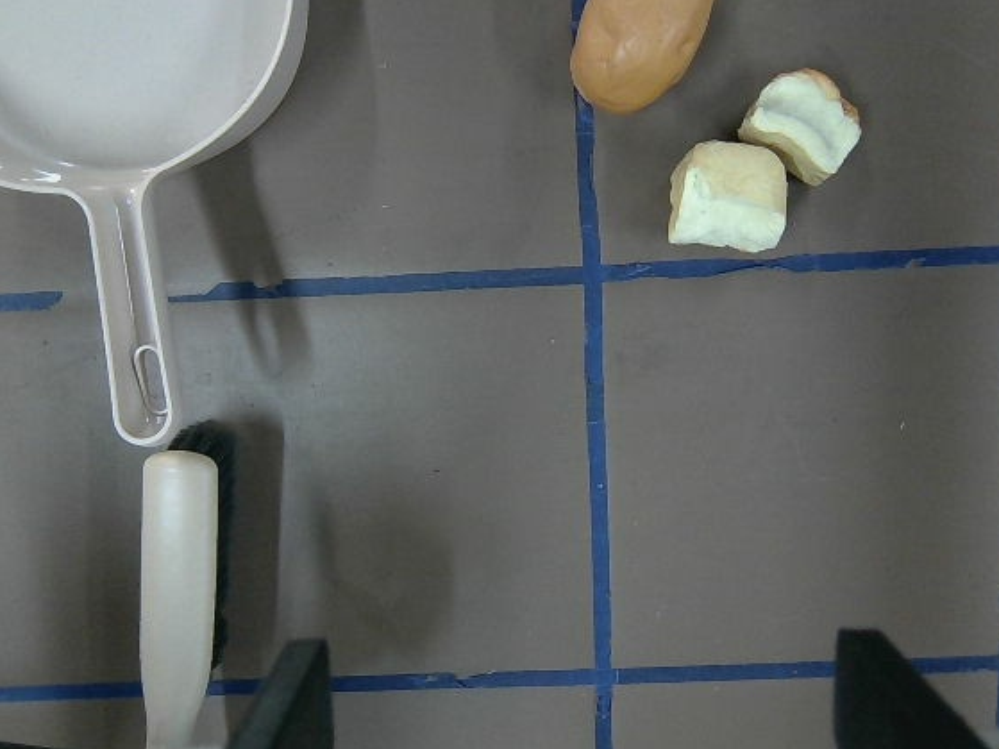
To turn away from the dustpan handle @ <127, 269>, should the wrist camera pan left or right? -> right
Suppose the image is rotated 180 degrees. Which of the dustpan handle @ <127, 269> or the brush handle @ <179, 479> would end up nearer the top edge? -> the brush handle
If a loop walks image rows from top to bottom, which of the dustpan handle @ <127, 269> or the brush handle @ <179, 479> does it hit first? -> the dustpan handle
